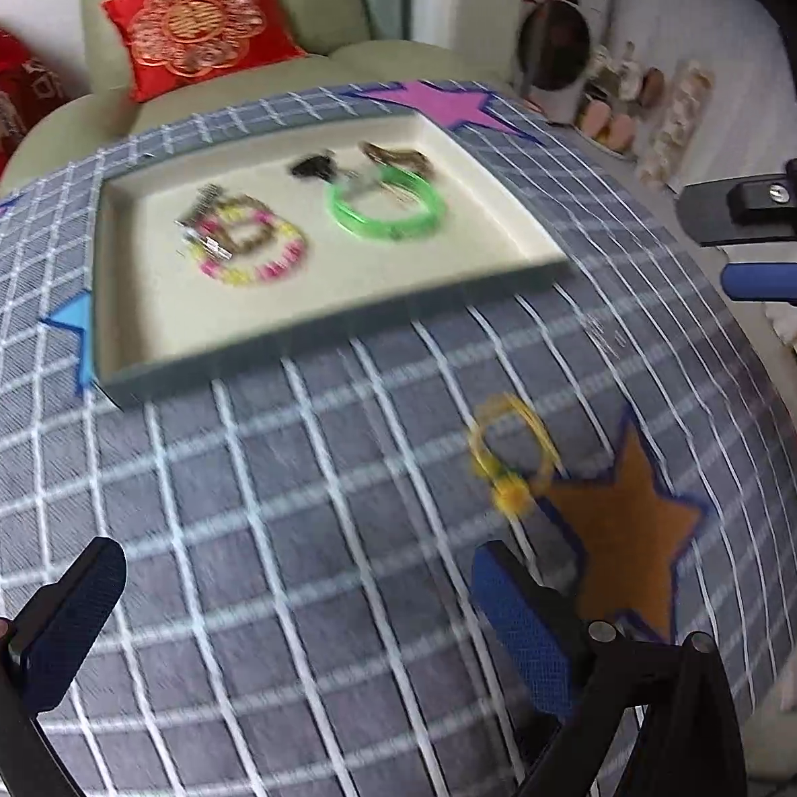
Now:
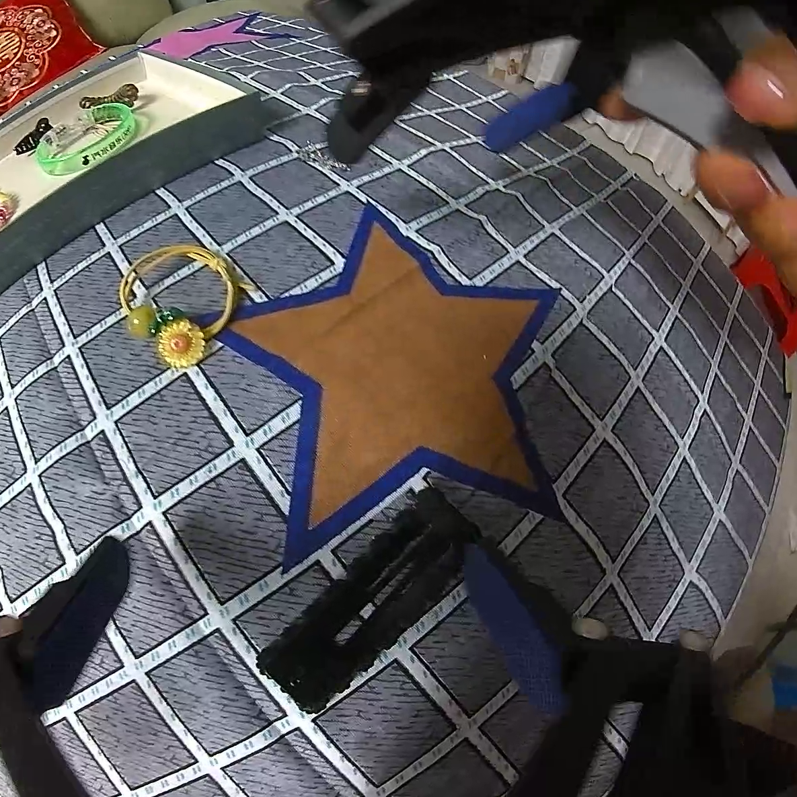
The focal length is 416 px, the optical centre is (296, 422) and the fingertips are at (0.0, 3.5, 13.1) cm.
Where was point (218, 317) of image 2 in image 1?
[535, 478]
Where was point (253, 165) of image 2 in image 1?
[550, 320]
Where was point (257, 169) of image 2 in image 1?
[554, 327]
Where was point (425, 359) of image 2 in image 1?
[641, 545]
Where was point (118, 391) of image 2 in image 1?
[452, 516]
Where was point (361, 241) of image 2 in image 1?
[623, 437]
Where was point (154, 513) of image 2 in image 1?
[472, 625]
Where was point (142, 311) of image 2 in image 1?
[492, 461]
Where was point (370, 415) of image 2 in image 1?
[610, 581]
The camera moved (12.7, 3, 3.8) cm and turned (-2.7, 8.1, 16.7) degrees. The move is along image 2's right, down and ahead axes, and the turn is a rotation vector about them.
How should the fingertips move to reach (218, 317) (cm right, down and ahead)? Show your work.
Same point in image 1: (535, 478)
Lens distortion: too large to triangulate
Depth: about 16.2 cm
Right of the camera: about -3.1 cm
Down from the camera: about -4.3 cm
From the fingertips = (right, down, depth) - fingertips = (-3.1, -4.3, 16.2) - (0.0, 3.5, 13.1) = (-3.1, -7.8, 3.1) cm
Would the fingertips close on that exact spot? no
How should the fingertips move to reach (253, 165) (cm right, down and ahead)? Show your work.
Same point in image 1: (550, 320)
Lens distortion: too large to triangulate
Depth: about 19.9 cm
Right of the camera: about -2.4 cm
Down from the camera: about -14.4 cm
From the fingertips = (right, down, depth) - fingertips = (-2.4, -14.4, 19.9) - (0.0, 3.5, 13.1) = (-2.4, -17.9, 6.8) cm
Would the fingertips close on that exact spot? no
